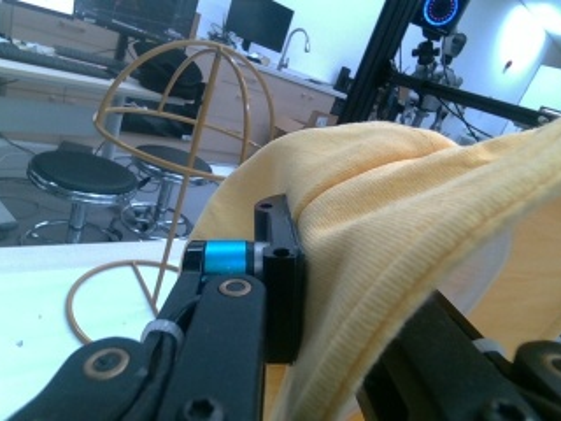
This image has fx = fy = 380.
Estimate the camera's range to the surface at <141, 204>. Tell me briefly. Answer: 1.7 metres from the camera.
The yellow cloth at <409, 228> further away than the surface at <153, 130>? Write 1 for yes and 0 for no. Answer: 0
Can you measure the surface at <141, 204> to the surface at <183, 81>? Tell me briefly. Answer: Best guess: 0.6 metres.
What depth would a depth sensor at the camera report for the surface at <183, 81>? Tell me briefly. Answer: 1.6 metres from the camera.
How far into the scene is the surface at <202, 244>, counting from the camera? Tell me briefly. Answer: 0.1 metres or so.
